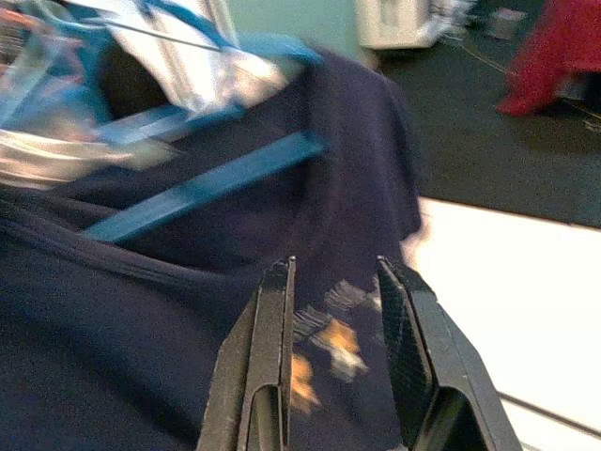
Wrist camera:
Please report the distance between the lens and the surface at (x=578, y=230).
37.3 inches.
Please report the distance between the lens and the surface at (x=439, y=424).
2.8 inches.
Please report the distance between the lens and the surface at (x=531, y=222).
37.9 inches.
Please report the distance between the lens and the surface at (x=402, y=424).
3.2 inches.
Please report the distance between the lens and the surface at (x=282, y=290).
3.4 inches.
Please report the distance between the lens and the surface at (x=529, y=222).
37.9 inches.
